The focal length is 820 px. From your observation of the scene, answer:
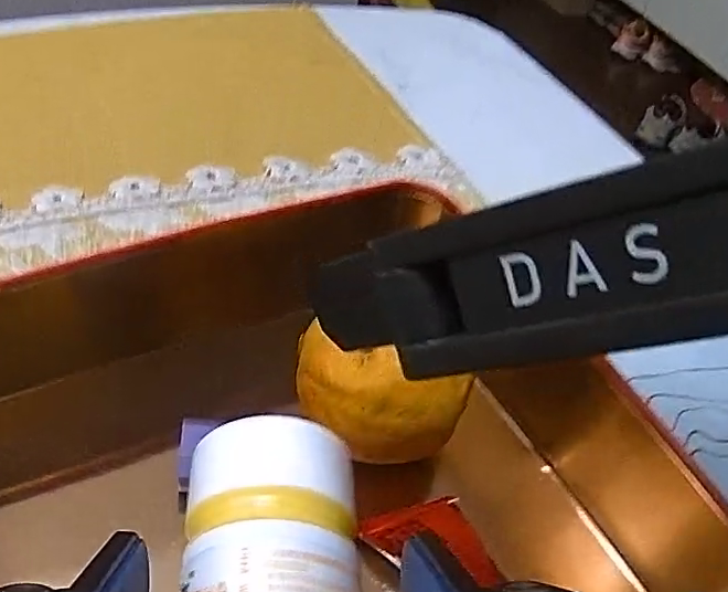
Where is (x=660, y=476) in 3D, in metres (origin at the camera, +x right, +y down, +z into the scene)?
(0.088, 0.052, 0.230)

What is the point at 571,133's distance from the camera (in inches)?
18.54

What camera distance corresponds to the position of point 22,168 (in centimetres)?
35.4

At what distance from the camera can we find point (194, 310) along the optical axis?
271 millimetres

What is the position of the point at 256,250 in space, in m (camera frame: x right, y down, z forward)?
(-0.035, -0.015, 0.269)

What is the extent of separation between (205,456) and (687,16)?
7.566 feet

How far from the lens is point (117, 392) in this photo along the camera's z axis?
0.862 feet

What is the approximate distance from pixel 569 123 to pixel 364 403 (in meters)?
0.307

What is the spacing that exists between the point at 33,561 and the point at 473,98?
1.180 ft

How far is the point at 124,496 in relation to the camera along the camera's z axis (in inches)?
9.45

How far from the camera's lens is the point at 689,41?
2.154 meters

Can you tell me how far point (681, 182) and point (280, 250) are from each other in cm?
20.6

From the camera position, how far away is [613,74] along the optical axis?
7.631 ft

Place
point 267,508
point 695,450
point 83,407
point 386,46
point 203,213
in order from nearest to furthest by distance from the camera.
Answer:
point 267,508
point 83,407
point 695,450
point 203,213
point 386,46

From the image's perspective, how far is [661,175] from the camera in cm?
8.0

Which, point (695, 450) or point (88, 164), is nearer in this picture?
point (695, 450)

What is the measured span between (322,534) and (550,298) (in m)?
0.118

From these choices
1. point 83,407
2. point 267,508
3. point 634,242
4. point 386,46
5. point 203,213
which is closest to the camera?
point 634,242

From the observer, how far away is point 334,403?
235mm

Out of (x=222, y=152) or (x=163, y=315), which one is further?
(x=222, y=152)

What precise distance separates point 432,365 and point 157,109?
33.0 cm

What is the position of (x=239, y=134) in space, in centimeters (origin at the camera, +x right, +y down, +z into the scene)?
(-6.0, -8.0, 39.9)

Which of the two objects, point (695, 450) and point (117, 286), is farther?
point (695, 450)
